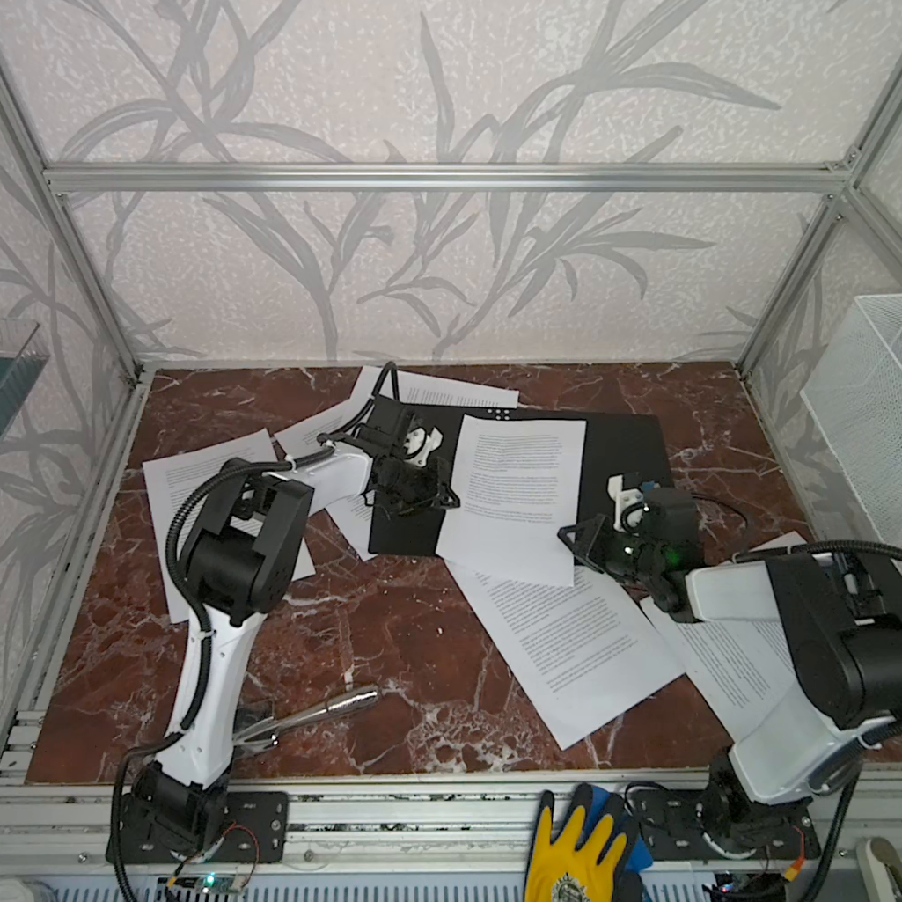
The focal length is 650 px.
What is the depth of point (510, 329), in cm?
122.6
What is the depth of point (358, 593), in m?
0.948
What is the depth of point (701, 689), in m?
0.863
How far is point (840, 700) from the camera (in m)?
0.478
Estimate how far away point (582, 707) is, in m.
0.851
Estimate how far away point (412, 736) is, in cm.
82.4
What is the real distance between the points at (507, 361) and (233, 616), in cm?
82.1
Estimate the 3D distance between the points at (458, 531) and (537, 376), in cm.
39.6
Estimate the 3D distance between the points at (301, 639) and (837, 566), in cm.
65.0
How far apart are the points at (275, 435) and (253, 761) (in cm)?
51.5
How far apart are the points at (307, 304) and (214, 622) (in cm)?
69.9
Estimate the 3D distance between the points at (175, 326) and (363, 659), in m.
0.705
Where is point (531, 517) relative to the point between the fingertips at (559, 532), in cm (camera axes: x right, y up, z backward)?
-3.4, 1.8, -3.7
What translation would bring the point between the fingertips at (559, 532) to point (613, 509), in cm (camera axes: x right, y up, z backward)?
5.9, 4.5, 7.5
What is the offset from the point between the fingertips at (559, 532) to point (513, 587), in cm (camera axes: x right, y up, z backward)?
-7.3, -7.6, 2.3
